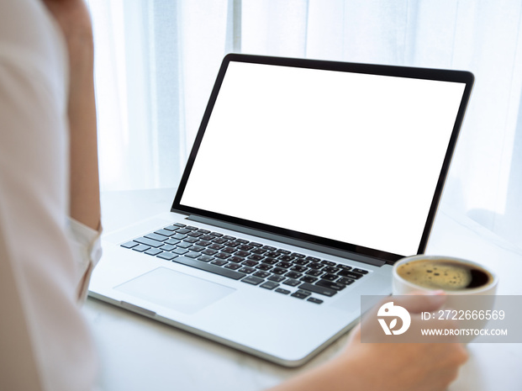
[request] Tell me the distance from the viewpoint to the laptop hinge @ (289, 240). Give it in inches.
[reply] 40.5in.
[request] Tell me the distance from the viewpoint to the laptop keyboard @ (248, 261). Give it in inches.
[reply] 38.1in.
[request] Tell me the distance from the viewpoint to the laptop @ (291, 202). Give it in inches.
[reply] 41.3in.
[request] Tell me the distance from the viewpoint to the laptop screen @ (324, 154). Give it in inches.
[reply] 41.0in.
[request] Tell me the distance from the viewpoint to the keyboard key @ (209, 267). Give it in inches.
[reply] 37.5in.
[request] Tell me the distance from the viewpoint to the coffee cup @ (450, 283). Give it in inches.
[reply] 30.7in.
